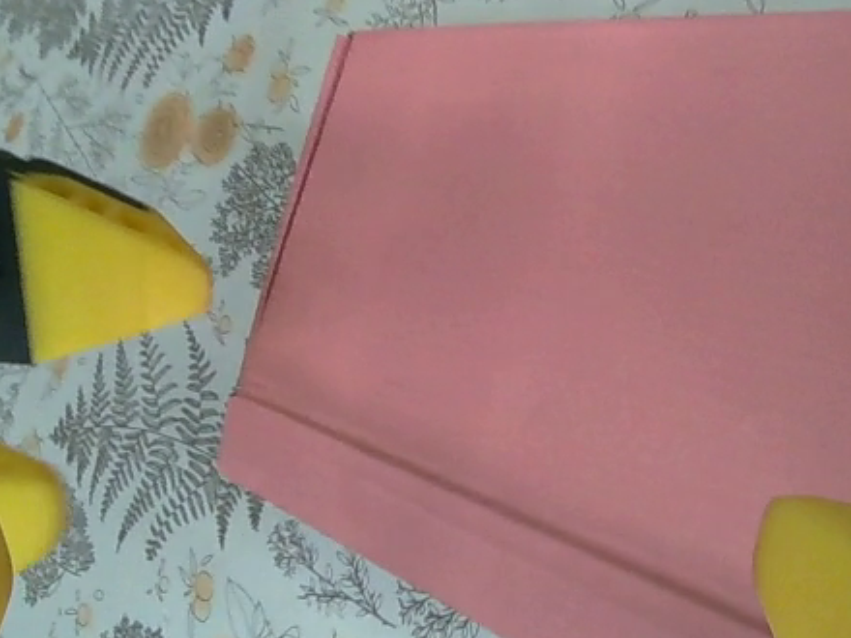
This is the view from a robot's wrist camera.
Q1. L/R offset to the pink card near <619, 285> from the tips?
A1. 0.060m to the right.

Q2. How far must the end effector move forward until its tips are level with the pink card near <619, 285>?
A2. About 0.094m.

